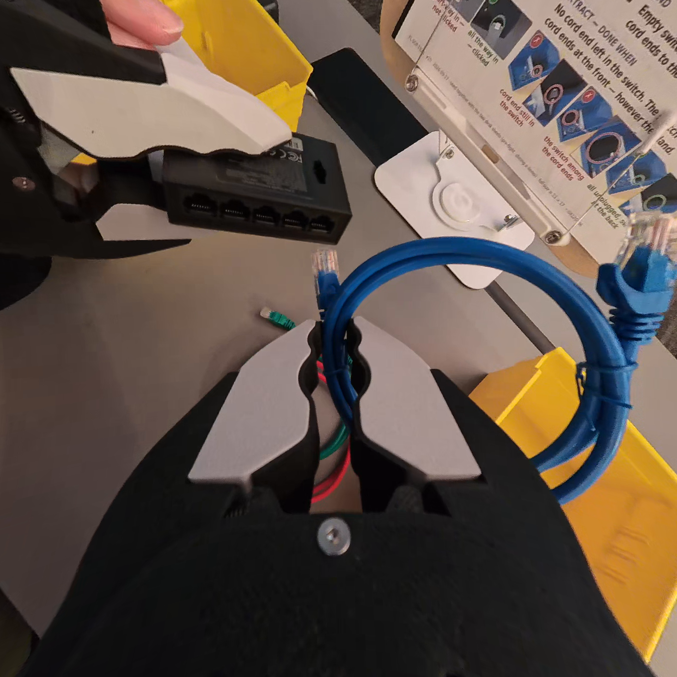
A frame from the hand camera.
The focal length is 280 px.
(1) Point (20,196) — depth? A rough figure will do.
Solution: 11cm.
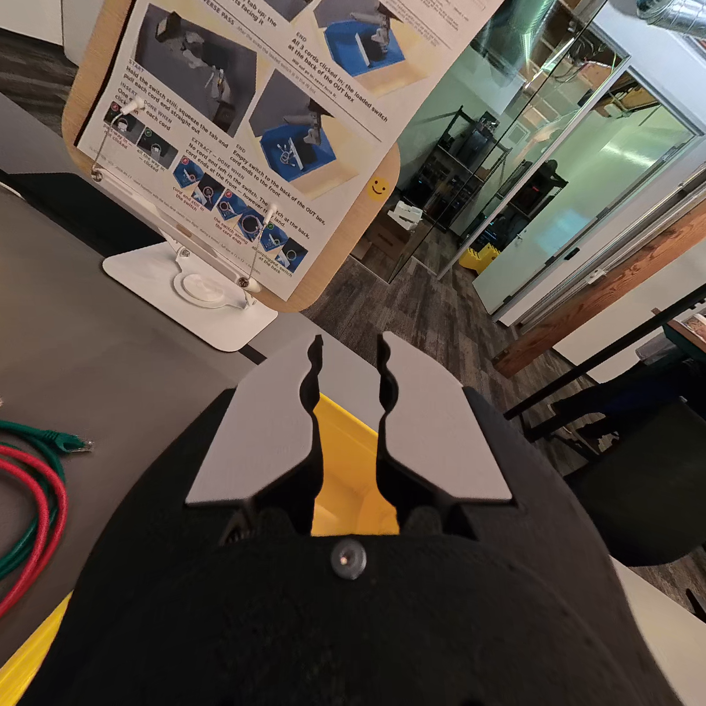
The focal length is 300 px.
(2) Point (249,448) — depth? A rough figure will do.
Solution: 7cm.
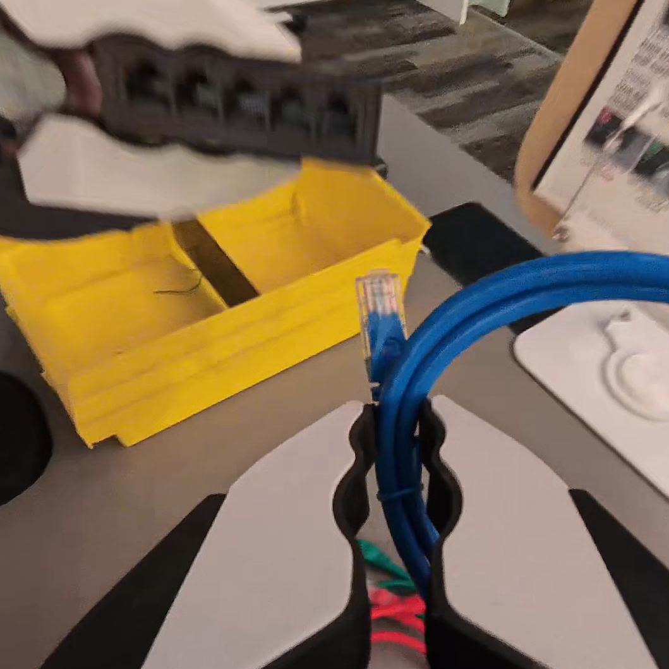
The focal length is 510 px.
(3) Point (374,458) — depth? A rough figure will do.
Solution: 13cm.
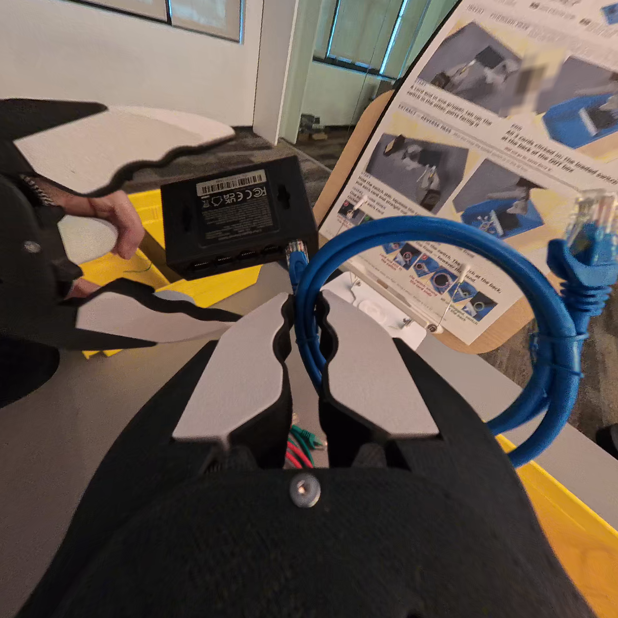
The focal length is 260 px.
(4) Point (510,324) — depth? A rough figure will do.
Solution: 33cm.
